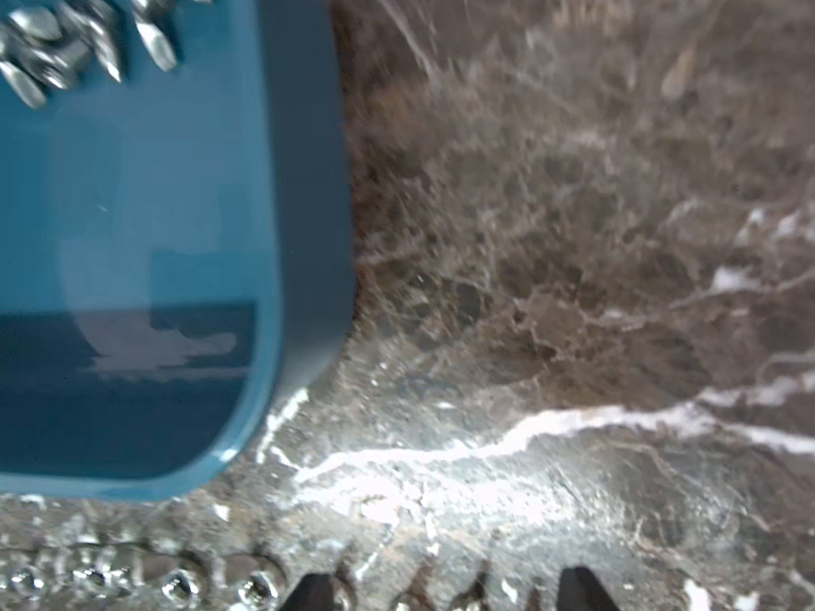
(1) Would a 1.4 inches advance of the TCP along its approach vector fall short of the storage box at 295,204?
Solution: yes
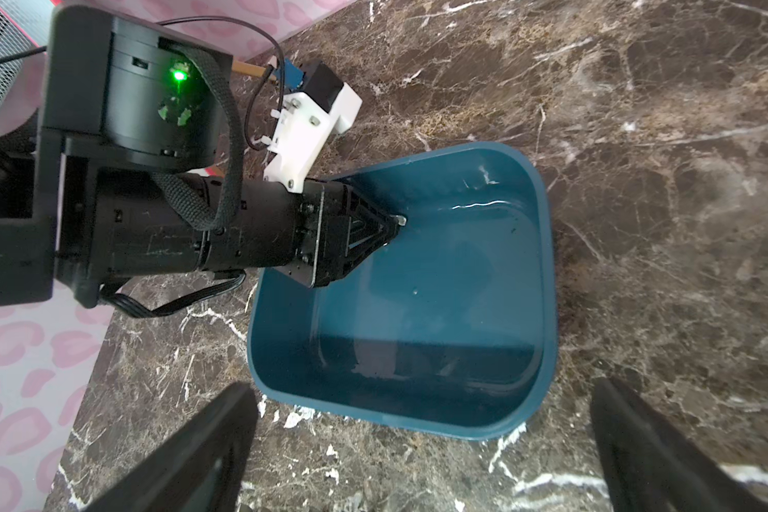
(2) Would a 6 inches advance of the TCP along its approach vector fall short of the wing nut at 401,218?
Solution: yes
